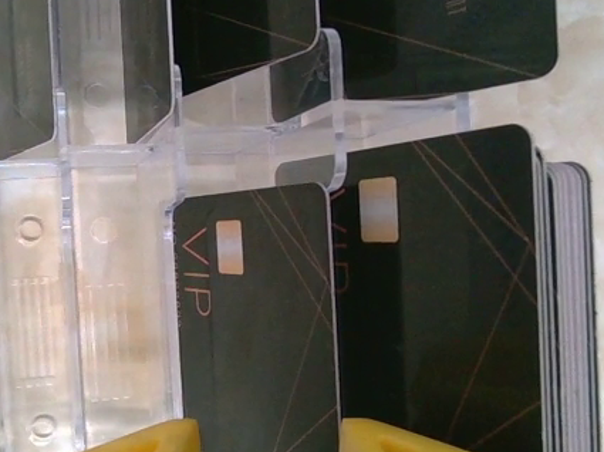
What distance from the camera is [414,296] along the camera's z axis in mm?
91

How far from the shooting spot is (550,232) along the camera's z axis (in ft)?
0.256

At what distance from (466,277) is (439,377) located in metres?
0.017

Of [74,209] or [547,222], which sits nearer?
[547,222]

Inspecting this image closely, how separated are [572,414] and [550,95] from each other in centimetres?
16.4

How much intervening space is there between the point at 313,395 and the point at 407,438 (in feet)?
0.075

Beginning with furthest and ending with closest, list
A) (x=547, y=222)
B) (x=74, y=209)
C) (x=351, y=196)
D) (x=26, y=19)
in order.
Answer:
(x=74, y=209) > (x=26, y=19) > (x=351, y=196) > (x=547, y=222)

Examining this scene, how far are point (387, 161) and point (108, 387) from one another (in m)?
0.124

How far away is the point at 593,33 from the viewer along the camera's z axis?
0.718ft

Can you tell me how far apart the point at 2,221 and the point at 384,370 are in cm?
12.7

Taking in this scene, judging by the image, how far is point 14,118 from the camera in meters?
0.142

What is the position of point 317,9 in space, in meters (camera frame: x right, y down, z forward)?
(0.003, -0.036, 0.093)

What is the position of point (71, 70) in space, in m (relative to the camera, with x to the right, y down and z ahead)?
(-0.071, -0.048, 0.168)

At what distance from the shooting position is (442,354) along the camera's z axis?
8.8cm

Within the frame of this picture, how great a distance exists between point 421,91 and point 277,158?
1.14 inches

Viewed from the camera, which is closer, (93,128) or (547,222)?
(547,222)

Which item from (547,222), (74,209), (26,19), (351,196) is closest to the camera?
(547,222)

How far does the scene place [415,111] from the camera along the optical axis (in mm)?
96

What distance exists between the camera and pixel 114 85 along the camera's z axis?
172 mm

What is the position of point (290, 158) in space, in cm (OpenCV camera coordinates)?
(-0.2, -1.3, 10.5)

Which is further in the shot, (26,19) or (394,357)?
(26,19)

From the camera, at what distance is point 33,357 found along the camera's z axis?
16.5 centimetres

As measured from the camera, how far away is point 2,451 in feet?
0.535
